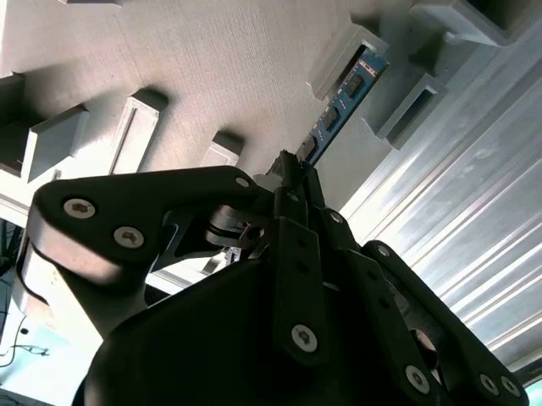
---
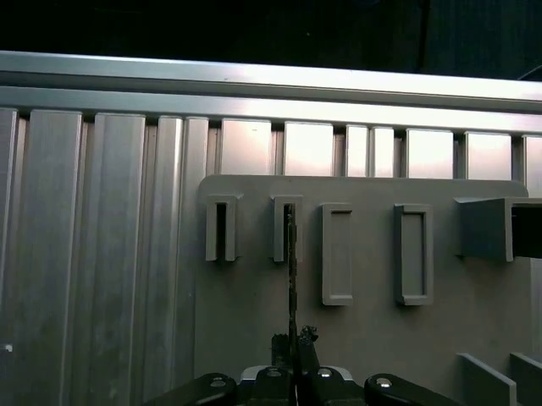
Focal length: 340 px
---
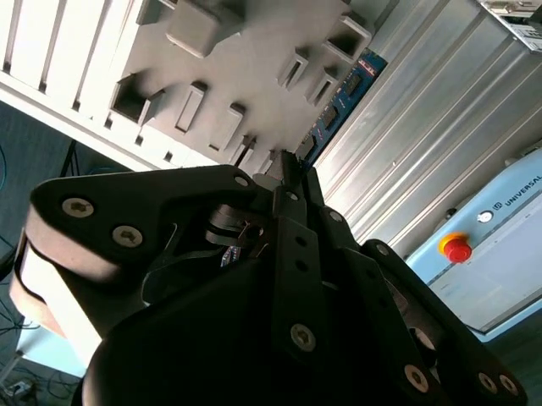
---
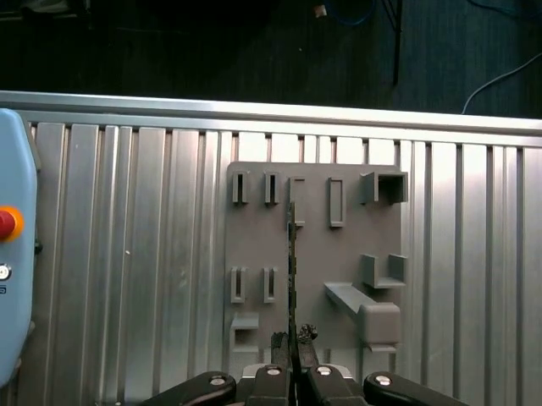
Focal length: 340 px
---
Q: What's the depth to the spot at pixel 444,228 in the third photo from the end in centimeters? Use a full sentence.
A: By my estimate, the spot at pixel 444,228 in the third photo from the end is 20.6 centimetres from the camera.
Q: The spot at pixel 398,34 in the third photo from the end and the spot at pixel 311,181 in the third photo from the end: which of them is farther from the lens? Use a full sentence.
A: Ranking the spot at pixel 398,34 in the third photo from the end and the spot at pixel 311,181 in the third photo from the end by depth, the farther comes out as the spot at pixel 398,34 in the third photo from the end.
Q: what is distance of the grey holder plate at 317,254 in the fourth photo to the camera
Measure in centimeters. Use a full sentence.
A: The grey holder plate at 317,254 in the fourth photo appears at a camera distance of 39.2 centimetres.
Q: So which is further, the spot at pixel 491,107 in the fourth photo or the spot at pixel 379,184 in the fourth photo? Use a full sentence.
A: Between the spot at pixel 491,107 in the fourth photo and the spot at pixel 379,184 in the fourth photo, the object deeper in the scene is the spot at pixel 491,107 in the fourth photo.
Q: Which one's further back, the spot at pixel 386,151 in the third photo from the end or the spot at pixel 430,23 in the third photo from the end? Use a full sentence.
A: Ranking the spot at pixel 386,151 in the third photo from the end and the spot at pixel 430,23 in the third photo from the end by depth, the farther comes out as the spot at pixel 430,23 in the third photo from the end.
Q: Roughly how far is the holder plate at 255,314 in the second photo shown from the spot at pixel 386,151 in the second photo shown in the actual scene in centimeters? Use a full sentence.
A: A string stretched from the holder plate at 255,314 in the second photo shown to the spot at pixel 386,151 in the second photo shown would measure 13.1 centimetres.
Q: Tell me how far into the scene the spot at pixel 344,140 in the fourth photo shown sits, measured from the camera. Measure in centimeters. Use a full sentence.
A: From where the picture was taken, the spot at pixel 344,140 in the fourth photo shown is about 40.7 centimetres away.
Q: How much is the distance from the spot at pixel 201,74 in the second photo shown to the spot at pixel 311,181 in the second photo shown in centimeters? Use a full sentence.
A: distance from the spot at pixel 201,74 in the second photo shown to the spot at pixel 311,181 in the second photo shown is roughly 9.6 centimetres
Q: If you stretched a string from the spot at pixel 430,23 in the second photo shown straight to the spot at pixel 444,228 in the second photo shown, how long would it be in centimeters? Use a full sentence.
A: The estimated distance from the spot at pixel 444,228 in the second photo shown to the spot at pixel 430,23 in the second photo shown is 113.9 centimetres.
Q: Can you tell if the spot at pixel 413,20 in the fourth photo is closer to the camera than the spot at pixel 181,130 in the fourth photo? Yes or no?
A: No.
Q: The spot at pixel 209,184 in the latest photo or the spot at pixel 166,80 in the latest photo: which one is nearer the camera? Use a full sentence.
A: Checking the spot at pixel 209,184 in the latest photo against the spot at pixel 166,80 in the latest photo, the one with less depth is the spot at pixel 209,184 in the latest photo.
